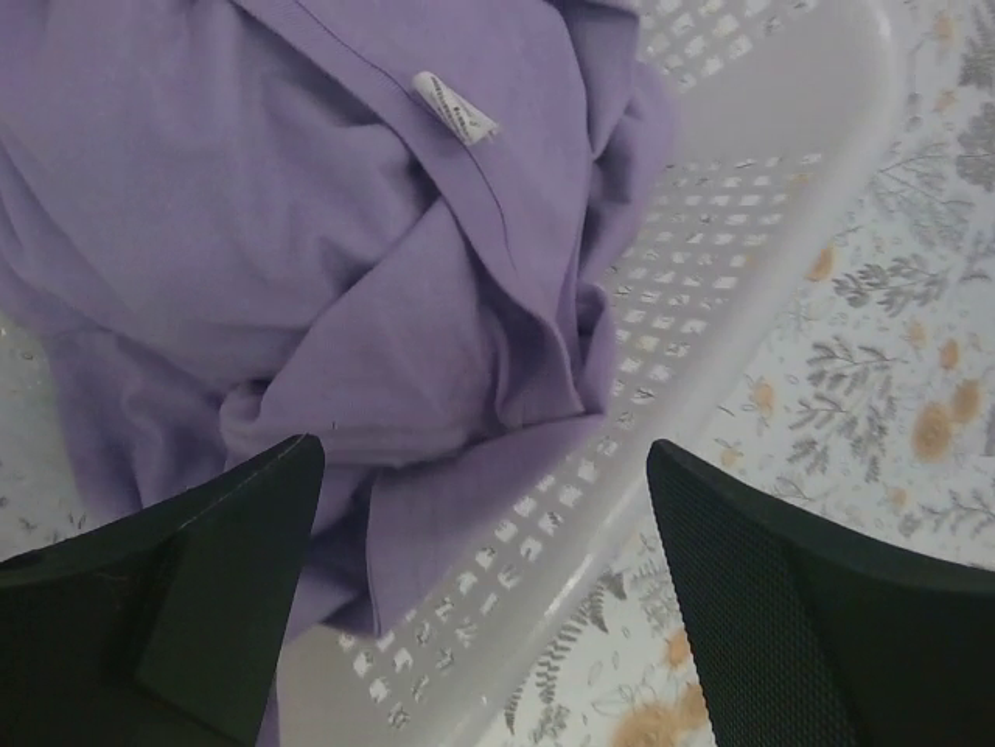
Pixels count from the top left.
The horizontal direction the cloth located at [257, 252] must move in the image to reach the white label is right.
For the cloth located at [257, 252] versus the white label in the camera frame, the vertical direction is down.
